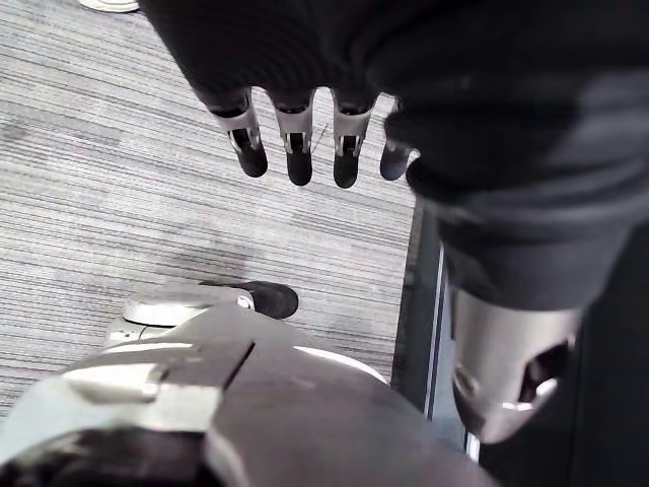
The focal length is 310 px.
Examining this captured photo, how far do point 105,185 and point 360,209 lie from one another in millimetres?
458

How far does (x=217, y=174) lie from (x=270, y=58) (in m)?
0.544

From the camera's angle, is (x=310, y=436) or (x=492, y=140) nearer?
(x=492, y=140)

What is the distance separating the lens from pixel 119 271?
0.512 meters

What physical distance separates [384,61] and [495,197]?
3.4 centimetres

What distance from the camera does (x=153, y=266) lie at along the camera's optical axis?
0.527m

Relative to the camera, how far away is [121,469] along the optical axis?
7.6 centimetres

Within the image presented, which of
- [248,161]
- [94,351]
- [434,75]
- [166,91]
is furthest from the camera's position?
[166,91]

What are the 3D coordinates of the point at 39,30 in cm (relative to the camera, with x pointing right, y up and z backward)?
(-50.4, 37.9, -51.4)

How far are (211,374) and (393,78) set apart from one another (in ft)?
0.351

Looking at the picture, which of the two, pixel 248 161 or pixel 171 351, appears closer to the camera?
pixel 171 351

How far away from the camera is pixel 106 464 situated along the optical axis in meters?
0.077

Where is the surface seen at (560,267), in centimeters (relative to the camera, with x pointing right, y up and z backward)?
(4.6, -0.3, -6.3)

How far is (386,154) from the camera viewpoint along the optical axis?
0.175 meters

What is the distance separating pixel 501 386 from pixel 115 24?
2.567 ft

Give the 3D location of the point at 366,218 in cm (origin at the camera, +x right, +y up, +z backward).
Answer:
(7.0, 7.1, -64.7)

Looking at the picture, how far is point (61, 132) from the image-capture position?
1.671 ft

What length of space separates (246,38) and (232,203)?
53.1 centimetres

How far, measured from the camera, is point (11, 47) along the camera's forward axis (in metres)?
0.499

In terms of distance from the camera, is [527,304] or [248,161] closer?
[527,304]

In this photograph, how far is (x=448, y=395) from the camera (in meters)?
0.494

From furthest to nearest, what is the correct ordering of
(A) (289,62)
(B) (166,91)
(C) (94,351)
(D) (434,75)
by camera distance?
1. (B) (166,91)
2. (C) (94,351)
3. (A) (289,62)
4. (D) (434,75)

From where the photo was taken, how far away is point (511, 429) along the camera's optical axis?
0.312 feet
